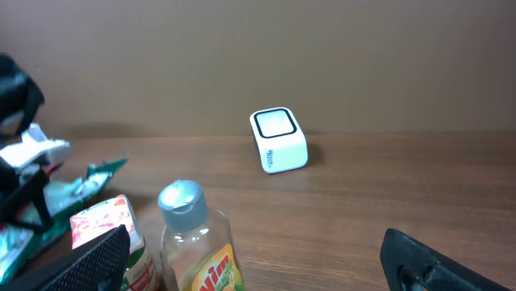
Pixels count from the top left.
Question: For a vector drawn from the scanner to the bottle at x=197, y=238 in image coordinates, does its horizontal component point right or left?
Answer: left

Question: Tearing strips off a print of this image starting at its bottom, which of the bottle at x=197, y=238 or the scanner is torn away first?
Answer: the bottle

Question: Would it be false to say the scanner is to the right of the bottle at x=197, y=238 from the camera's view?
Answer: no

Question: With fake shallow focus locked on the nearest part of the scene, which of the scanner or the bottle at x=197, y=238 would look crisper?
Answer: the bottle

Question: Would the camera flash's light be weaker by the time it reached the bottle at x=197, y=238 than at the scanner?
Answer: no

